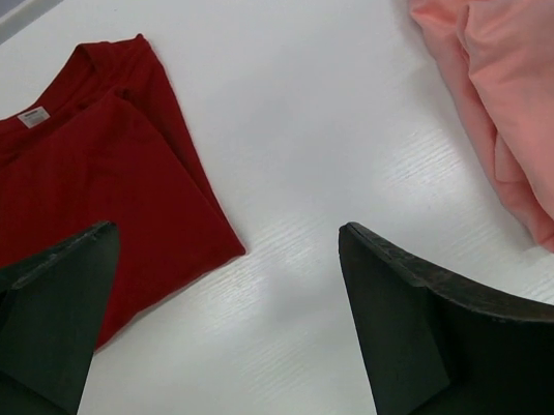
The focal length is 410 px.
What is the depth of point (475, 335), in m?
0.06
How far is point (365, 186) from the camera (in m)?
0.34
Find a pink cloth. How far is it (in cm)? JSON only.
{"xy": [495, 24], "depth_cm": 29.4}
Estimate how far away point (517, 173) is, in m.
0.30
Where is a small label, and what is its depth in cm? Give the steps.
Pixel: (33, 117)
Opposite edges: (22, 122), (46, 110)
Size in pixels = sqrt((46 - 22)^2 + (122 - 110)^2) = 27 px
Actual size: about 2.6 cm
Depth = focal length * actual size / size in pixels = 410 * 2.6 / 27 = 39.5 cm
